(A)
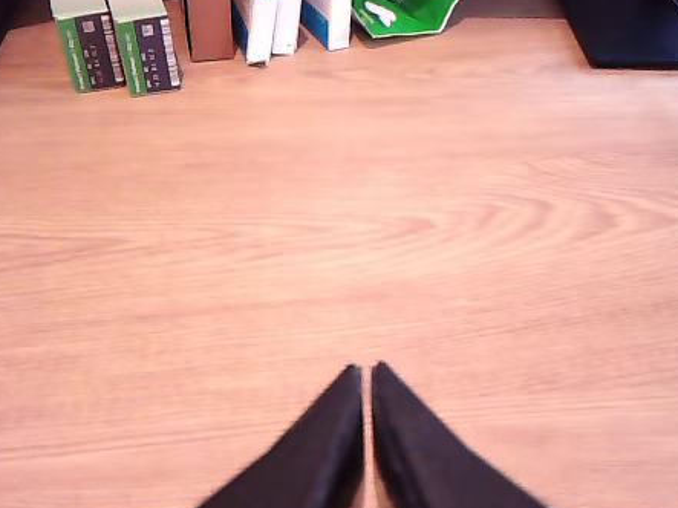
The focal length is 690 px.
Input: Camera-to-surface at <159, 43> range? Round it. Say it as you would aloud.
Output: forty-two centimetres
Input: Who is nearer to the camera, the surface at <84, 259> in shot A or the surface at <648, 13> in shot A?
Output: the surface at <84, 259> in shot A
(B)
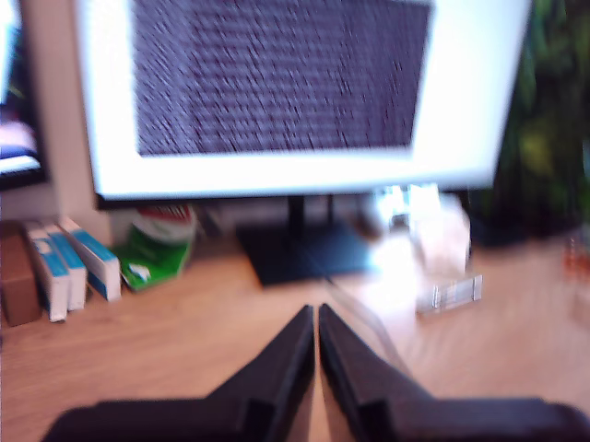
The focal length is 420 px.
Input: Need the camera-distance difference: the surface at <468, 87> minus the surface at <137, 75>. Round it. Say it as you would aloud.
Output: fifteen centimetres
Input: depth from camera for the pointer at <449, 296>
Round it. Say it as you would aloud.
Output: fifty-six centimetres
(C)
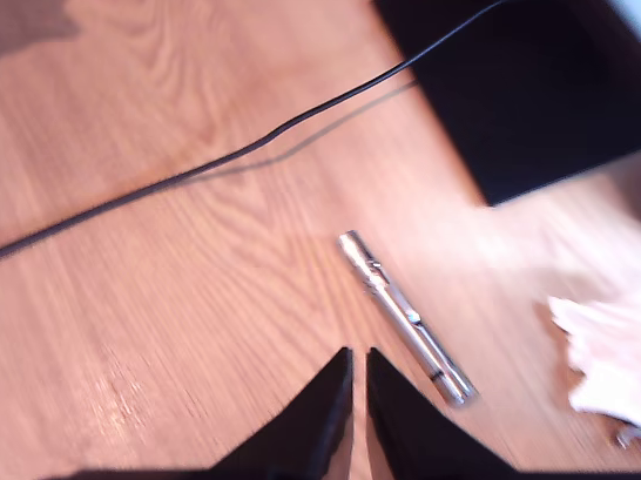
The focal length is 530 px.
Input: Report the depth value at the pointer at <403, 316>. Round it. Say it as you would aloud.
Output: thirty centimetres
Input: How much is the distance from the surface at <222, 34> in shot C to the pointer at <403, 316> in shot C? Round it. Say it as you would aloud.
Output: twenty-four centimetres
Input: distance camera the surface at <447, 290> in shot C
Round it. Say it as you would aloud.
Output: thirty-one centimetres
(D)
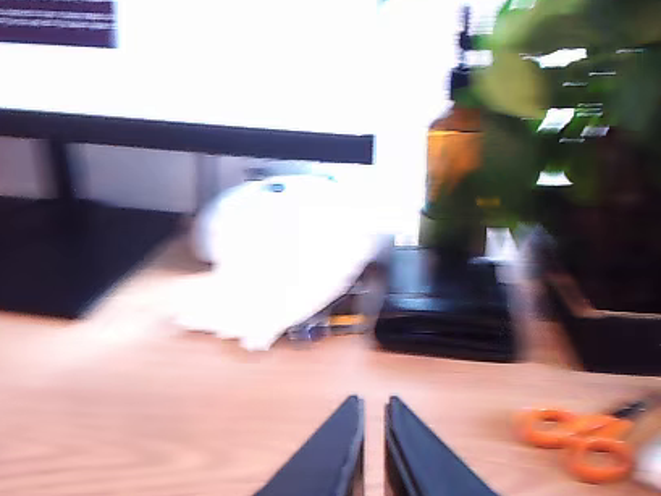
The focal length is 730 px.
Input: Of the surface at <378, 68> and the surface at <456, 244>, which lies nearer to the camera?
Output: the surface at <378, 68>
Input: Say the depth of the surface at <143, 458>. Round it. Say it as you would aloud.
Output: thirty-six centimetres
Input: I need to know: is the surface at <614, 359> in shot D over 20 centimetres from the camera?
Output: yes
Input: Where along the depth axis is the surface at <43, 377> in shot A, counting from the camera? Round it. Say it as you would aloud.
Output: twenty-seven centimetres
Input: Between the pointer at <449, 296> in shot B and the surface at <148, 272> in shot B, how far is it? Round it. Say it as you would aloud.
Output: forty centimetres
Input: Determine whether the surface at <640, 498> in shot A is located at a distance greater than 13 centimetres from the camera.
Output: yes
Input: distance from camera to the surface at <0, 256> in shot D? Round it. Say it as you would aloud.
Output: fifty-five centimetres
